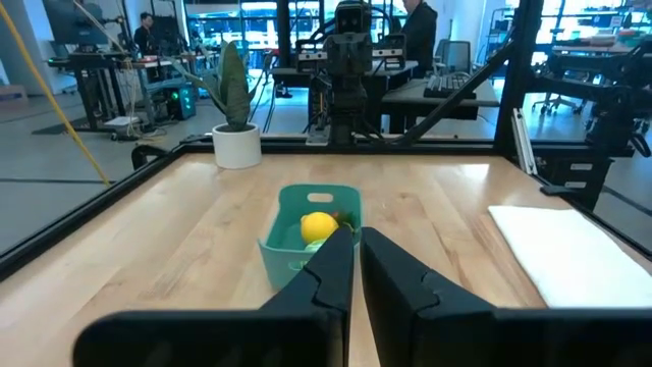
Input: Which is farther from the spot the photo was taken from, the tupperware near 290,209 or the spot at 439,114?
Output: spot at 439,114
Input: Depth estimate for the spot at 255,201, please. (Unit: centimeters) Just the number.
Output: 52.7
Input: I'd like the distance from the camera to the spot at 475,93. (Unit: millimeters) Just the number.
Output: 952
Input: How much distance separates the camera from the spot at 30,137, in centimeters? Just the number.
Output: 384.2
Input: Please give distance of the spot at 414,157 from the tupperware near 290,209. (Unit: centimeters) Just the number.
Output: 38.3
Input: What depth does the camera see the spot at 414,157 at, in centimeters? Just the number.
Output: 71.8
